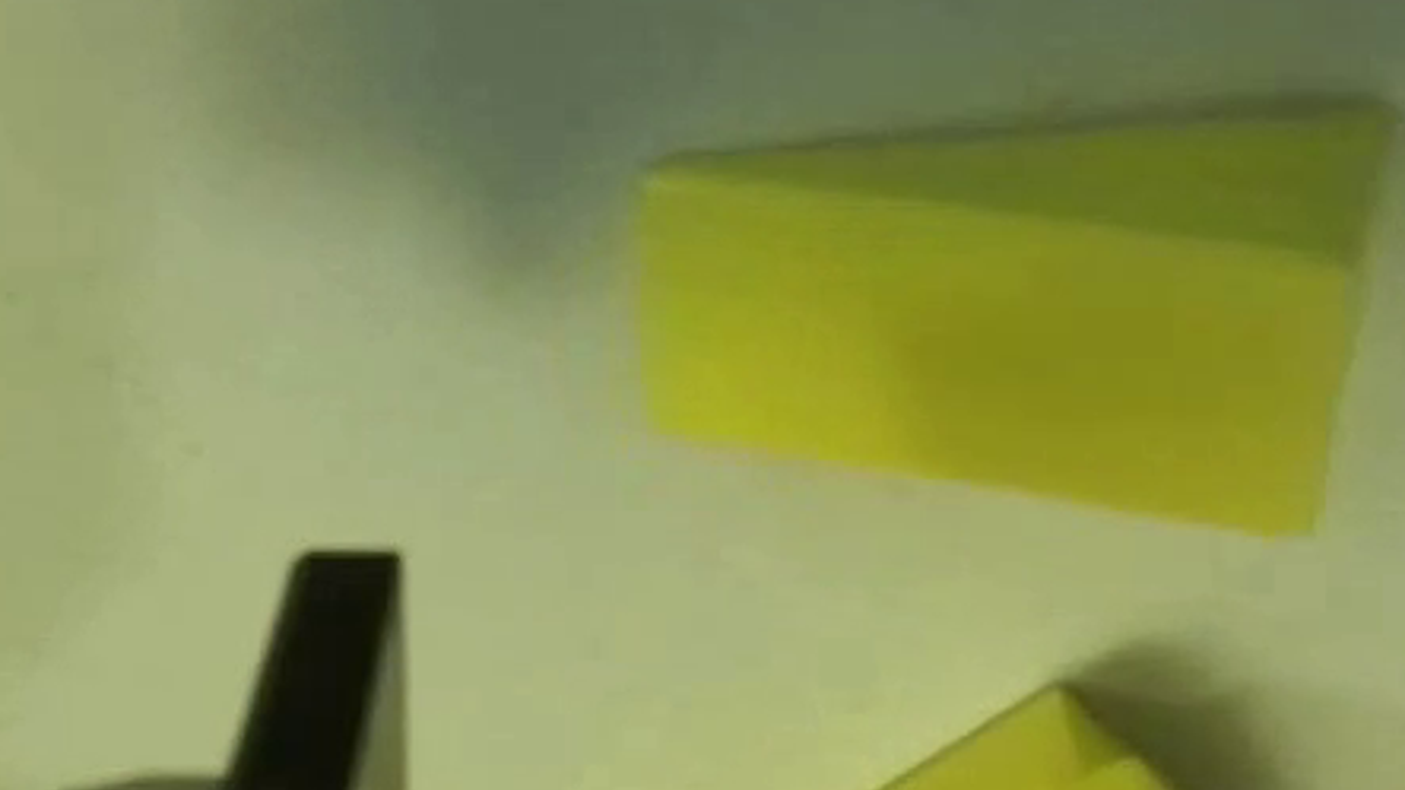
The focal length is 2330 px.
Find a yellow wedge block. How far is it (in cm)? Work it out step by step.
Location: (1035, 315)
Endpoints: (643, 209), (1356, 326)
Size in pixels = sqrt((1356 - 643)^2 + (326 - 209)^2) = 723 px
Actual size: about 6.0 cm
Depth = focal length * actual size / size in pixels = 2330 * 6.0 / 723 = 19.3 cm
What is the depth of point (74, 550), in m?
0.226
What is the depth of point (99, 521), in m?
0.224
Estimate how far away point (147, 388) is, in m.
0.214
